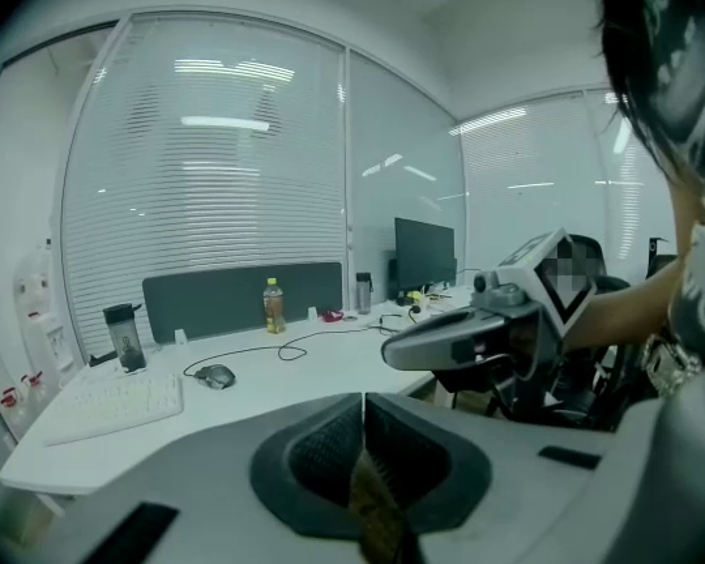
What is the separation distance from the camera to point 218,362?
493 mm

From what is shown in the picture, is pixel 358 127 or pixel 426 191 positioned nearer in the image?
pixel 358 127

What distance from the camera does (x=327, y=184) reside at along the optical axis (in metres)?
0.90

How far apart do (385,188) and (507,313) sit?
3.696ft

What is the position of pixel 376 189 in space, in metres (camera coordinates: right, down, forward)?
(0.133, -0.522, 1.054)

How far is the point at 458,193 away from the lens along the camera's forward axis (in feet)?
5.10

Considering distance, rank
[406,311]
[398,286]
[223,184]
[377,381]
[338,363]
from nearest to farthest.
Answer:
[377,381] < [338,363] < [223,184] < [406,311] < [398,286]

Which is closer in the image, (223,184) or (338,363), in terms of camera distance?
(338,363)

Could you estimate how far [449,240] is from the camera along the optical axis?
1.27 metres

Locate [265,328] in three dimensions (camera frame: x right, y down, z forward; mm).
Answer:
(-361, 189, 766)

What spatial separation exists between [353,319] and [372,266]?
344mm

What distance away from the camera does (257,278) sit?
740 millimetres

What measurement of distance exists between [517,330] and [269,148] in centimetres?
99.9

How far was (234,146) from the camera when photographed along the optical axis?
0.66 m

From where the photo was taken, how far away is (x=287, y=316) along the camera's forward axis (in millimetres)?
821

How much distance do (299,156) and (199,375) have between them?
0.92m

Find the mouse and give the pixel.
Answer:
[216,375]

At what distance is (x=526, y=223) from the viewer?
1.21 metres
